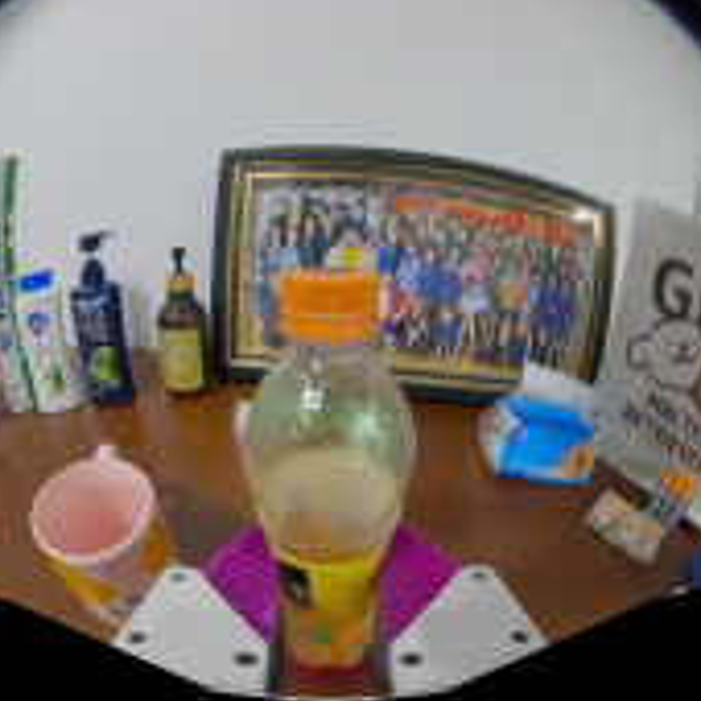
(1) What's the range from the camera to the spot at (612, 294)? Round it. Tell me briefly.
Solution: About 46 cm from the camera.
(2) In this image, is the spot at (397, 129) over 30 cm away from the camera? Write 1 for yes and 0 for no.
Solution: 1
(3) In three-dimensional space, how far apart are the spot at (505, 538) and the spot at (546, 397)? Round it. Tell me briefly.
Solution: ~16 cm
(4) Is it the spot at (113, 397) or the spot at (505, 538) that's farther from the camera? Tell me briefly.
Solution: My answer is the spot at (113, 397).
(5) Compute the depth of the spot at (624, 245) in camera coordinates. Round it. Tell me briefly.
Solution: Roughly 51 cm.
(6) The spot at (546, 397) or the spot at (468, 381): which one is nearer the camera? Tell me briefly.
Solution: It looks like the spot at (546, 397) is nearer.
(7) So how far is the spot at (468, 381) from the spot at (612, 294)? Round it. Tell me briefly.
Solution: I'd say 29 cm.
